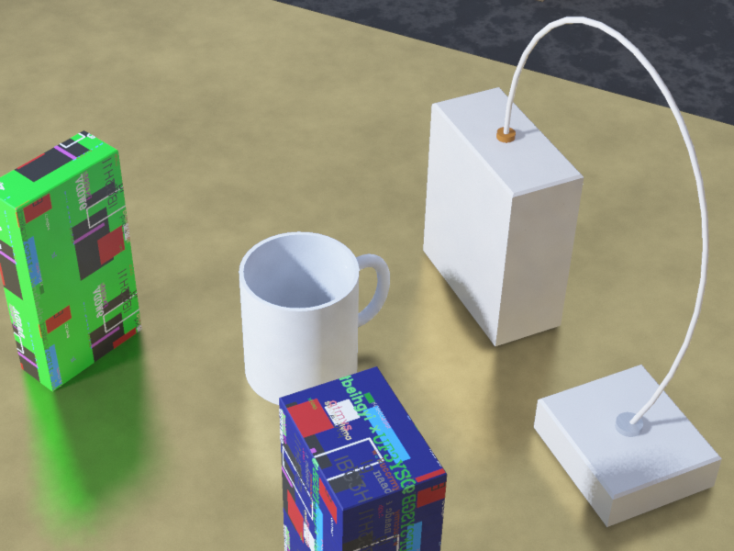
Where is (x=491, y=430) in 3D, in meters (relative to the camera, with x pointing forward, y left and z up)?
(0.994, -0.093, -0.115)

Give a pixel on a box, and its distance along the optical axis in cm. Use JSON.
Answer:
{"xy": [67, 259], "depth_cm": 96.0}

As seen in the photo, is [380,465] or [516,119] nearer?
[380,465]

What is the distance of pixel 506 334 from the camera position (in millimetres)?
1054

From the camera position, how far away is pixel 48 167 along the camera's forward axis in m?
0.932

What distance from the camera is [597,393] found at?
977mm

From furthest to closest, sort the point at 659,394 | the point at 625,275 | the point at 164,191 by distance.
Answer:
the point at 164,191 → the point at 625,275 → the point at 659,394

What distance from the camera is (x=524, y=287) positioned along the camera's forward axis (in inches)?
40.45

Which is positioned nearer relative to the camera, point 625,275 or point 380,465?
point 380,465

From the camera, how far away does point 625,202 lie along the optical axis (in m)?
1.202

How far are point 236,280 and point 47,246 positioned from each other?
0.698ft

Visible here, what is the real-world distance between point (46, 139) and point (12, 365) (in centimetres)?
30.1

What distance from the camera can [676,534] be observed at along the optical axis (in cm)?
92.5

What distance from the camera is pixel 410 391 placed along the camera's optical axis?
102.2cm

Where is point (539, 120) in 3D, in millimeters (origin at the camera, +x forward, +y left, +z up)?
(1296, -168, 151)

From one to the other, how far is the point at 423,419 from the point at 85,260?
27.7 cm

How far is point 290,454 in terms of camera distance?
0.791 meters

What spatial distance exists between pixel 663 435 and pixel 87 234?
438 mm
